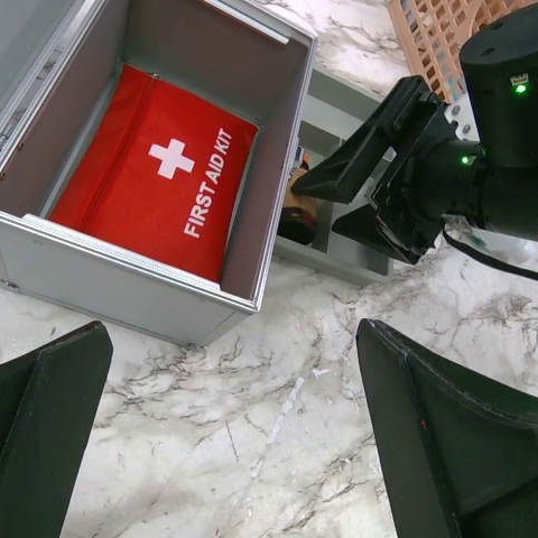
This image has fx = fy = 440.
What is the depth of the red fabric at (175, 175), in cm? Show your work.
Physical span ≈ 12.4 cm
Opposite edges: (90, 143), (234, 198)
Span in pixels = √((234 − 90)² + (198 − 143)²) = 154 px
Depth = focal length × physical span ÷ span in pixels = 440 × 12.4 ÷ 154 = 35.4 cm
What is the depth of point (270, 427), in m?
0.353
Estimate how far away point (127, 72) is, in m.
0.390
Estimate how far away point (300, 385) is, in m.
0.376
